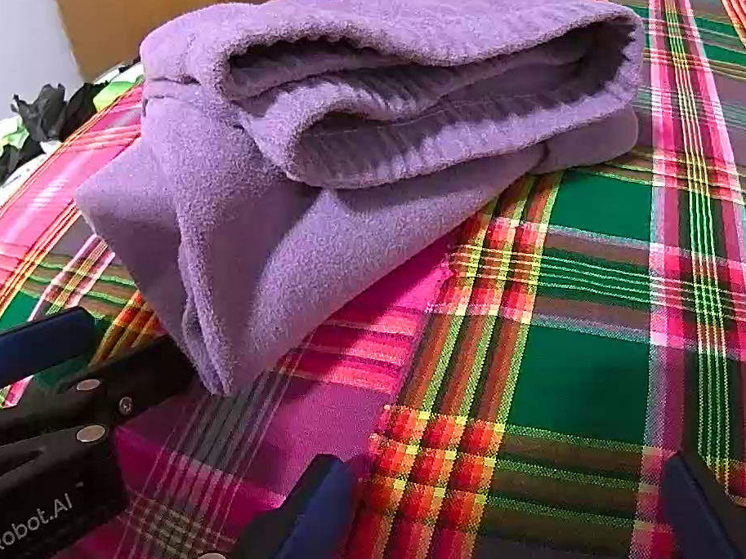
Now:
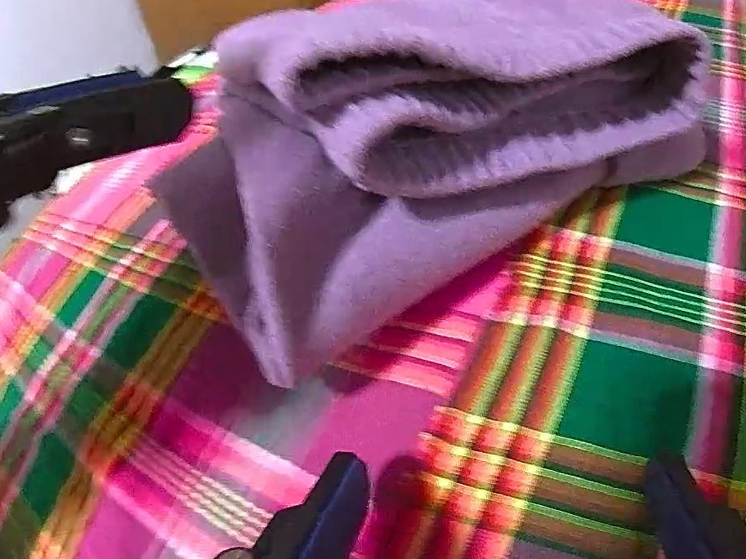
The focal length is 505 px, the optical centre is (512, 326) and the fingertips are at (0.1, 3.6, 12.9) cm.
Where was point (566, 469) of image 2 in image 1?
[525, 459]
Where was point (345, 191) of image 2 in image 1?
[277, 184]
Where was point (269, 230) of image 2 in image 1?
[201, 229]
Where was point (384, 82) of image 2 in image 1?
[315, 69]
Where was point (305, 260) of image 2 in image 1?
[240, 259]
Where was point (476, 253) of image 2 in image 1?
[414, 244]
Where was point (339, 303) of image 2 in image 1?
[276, 303]
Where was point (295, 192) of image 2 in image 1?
[227, 188]
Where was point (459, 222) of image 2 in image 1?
[394, 213]
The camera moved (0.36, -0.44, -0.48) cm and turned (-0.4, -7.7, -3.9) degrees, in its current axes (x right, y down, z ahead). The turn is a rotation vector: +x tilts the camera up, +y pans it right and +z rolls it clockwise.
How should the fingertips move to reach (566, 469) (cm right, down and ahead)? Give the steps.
Match in image 1: (525, 459)
Lens distortion: small
Without the rotation = (525, 459) rotated by (0.4, 7.7, 3.9) degrees = (584, 460)
Disparity in x = 584 - 566 = 18 px
Pixels from centre = 584 - 512 = 72 px
Depth = (focal length * move right - pixels from centre * move ahead) / disparity = (505 * 0.36 - 72 * (-0.48)) / 18 = (181.8 - (-34.56)) / 18 = 216.36 / 18 = 12.0 cm
Right of the camera = (x - centre x) * depth / focal length = (566 - 512) * 12.0 / 505 = 1.3 cm
Down from the camera = (y - centre y) * depth / focal length = (469 - 326) * 12.0 / 505 = 3.4 cm
From the fingertips = (right, down, depth) - fingertips = (1.3, 3.4, 12.0) - (0.1, 3.6, 12.9) = (1.2, -0.2, -0.9) cm
Between the fingers? yes
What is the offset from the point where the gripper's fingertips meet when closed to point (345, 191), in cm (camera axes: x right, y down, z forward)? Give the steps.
Match in image 1: (277, 184)
Lens distortion: too large to triangulate
Depth by eye ≈ 13.4 cm
Right of the camera ≈ -4.7 cm
Down from the camera ≈ -3.8 cm
From the fingertips = (right, down, depth) - fingertips = (-4.7, -3.8, 13.4) - (0.1, 3.6, 12.9) = (-4.8, -7.4, 0.5) cm
Between the fingers? no
